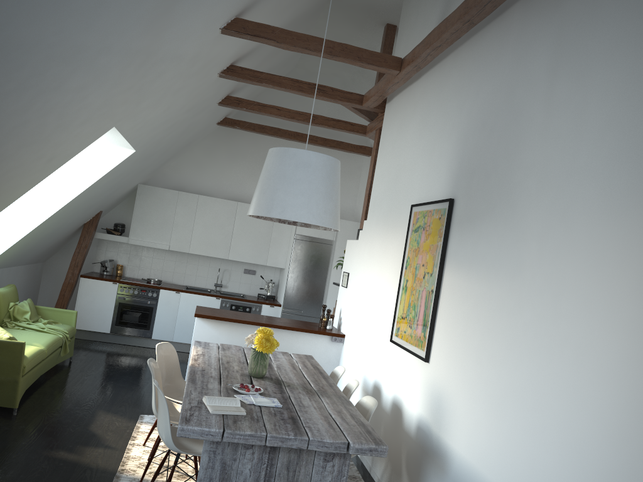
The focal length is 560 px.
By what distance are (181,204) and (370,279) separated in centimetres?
393

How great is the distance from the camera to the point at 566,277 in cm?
260

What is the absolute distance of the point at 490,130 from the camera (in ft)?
11.9

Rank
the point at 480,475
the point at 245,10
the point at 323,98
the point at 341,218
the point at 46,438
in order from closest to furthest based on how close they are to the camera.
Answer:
the point at 480,475, the point at 46,438, the point at 245,10, the point at 323,98, the point at 341,218

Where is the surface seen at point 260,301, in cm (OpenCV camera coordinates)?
(-93, 92, 842)

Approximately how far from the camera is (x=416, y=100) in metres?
5.21

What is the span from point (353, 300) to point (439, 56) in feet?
8.93

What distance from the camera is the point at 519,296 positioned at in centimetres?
296

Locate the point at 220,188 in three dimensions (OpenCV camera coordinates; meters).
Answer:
(-1.63, -0.85, 9.03)

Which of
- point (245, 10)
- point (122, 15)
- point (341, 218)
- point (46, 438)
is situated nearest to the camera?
point (122, 15)

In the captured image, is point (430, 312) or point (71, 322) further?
point (71, 322)

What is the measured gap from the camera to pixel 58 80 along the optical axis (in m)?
3.37

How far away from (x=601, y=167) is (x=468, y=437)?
1694mm

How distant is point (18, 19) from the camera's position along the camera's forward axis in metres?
2.54

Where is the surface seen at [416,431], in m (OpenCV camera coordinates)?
(0.67, 1.36, 3.96)

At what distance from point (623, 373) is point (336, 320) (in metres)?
4.77

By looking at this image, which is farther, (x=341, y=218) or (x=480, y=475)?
(x=341, y=218)

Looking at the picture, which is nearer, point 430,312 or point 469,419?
point 469,419

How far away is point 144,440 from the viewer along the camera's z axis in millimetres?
4576

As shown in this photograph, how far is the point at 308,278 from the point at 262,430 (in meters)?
5.59

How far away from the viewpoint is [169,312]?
8.16 m

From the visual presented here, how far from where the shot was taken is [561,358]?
2.54 m

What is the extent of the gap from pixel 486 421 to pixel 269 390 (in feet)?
4.82
